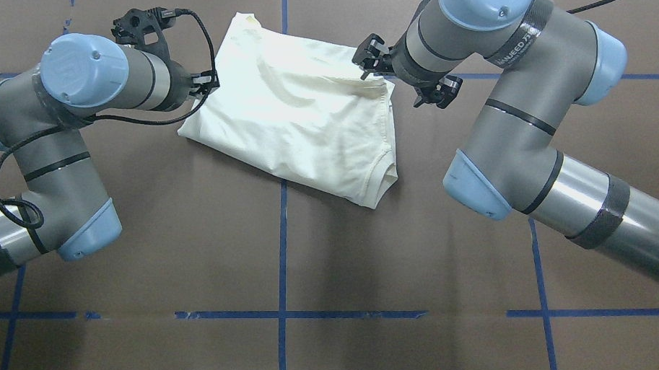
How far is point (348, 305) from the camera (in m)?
0.76
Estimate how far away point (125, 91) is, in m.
0.56
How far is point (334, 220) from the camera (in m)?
0.81
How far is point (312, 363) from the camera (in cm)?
73.6
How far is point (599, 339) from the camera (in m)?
0.75
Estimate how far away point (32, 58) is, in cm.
90.3
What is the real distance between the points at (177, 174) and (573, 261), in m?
0.64
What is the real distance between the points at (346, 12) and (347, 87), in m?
0.17
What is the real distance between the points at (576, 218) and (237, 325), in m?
0.49
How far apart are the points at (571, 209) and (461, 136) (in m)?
0.37
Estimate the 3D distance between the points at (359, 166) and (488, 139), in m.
0.32
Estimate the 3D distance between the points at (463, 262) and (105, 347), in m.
0.55
